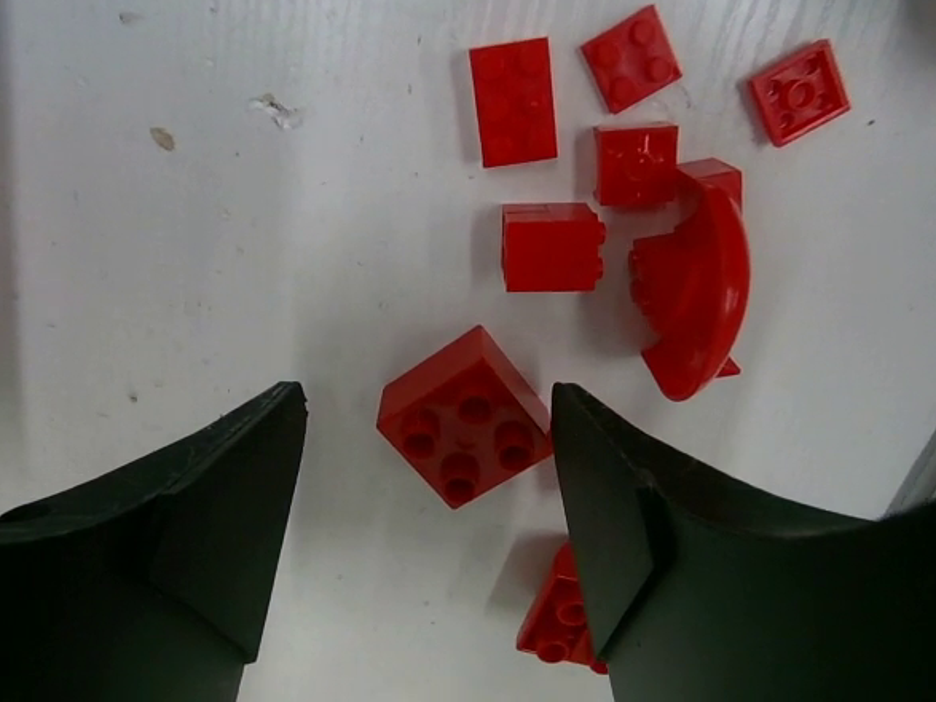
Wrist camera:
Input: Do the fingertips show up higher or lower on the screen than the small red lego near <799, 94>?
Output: In the shot, the fingertips appear lower than the small red lego near <799, 94>.
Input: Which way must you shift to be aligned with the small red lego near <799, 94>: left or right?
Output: That's right.
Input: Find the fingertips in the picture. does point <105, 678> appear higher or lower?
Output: In the picture, point <105, 678> appears lower than the fingertips.
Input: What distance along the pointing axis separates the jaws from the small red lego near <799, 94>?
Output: Still 3.8 centimeters.
